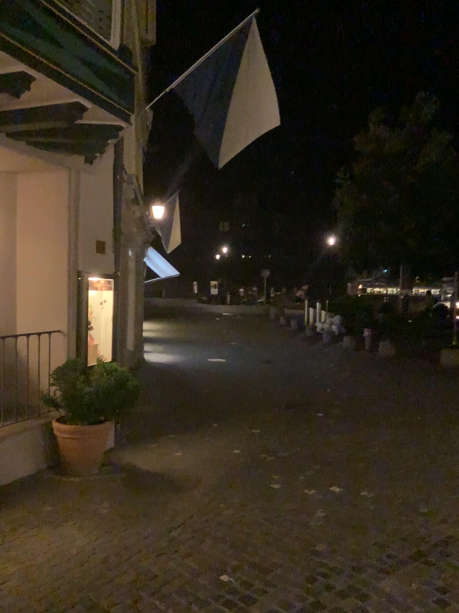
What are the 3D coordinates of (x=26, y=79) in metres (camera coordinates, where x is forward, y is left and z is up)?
(3.37, 1.34, 1.46)

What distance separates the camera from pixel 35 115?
3.76m

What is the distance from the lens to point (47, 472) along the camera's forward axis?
467 centimetres

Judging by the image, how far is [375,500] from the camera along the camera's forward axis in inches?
166

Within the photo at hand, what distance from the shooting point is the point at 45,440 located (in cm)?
483

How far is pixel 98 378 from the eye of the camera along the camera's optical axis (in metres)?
4.68

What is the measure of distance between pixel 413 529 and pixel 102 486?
2525 mm

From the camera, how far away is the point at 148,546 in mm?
3340

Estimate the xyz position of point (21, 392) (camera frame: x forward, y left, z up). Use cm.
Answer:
(475, 193, -87)

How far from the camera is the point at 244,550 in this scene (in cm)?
331

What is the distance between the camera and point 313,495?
4297 mm

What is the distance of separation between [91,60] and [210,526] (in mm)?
3500

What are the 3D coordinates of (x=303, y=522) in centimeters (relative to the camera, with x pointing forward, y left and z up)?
(378, -56, -165)

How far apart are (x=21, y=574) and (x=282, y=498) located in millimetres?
2085

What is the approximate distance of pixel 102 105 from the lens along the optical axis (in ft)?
13.1
